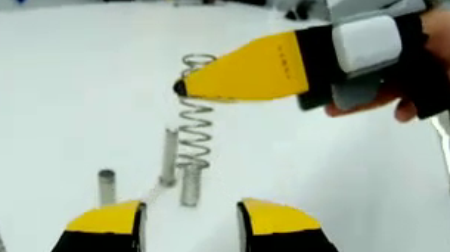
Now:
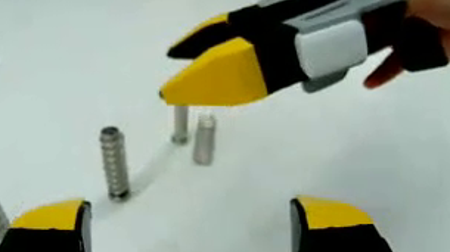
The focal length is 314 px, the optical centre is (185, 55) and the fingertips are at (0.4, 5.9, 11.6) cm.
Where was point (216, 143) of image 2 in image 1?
[202, 186]
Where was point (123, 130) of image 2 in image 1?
[117, 173]
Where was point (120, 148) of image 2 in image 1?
[115, 190]
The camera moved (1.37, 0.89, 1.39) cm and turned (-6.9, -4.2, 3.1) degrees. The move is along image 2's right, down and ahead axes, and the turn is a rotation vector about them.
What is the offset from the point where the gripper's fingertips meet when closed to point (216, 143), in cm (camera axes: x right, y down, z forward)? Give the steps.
Match in image 1: (202, 186)
Lens distortion: small
With the camera's turn undone = (202, 186) rotated by (6.9, 4.2, -3.1) degrees = (230, 143)
Parallax in x = 230 - 216 = 14 px
Pixels from centre = 230 - 185 = 45 px
Depth = (focal length * move right - pixels from centre * move ahead) / parallax = (314 * 1.37 - 45 * 1.39) / 14 = (430.18 - 62.55) / 14 = 367.63 / 14 = 26.3 cm
Right of the camera ~ 2.7 cm
Down from the camera ~ 7.6 cm
From the fingertips = (right, down, depth) - fingertips = (2.7, 7.6, 26.3) - (0.4, 5.9, 11.6) = (2.3, 1.7, 14.7) cm
Between the fingers? no
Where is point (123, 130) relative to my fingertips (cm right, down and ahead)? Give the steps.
Match in image 1: (117, 173)
Lens distortion: too large to triangulate
Depth ~ 27.4 cm
Right of the camera ~ -5.6 cm
Down from the camera ~ 6.8 cm
From the fingertips = (right, down, depth) - fingertips = (-5.6, 6.8, 27.4) - (0.4, 5.9, 11.6) = (-6.0, 0.9, 15.8) cm
Between the fingers? no
